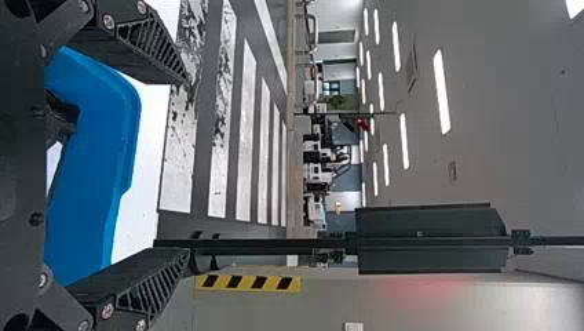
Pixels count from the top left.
Give me the depth of the point at (272,259). Measure in feet. 15.9 feet
Checking: how far is the point at (535,80) from my camera right now in feet? 7.9 feet
Which one is deeper in the image, the point at (497,248) or the point at (481,18)? the point at (481,18)
In this picture, how far from the camera is the point at (227,51) in feet? 10.1 feet
Are the camera and the point at (280,91) separated by more than 10 feet? yes
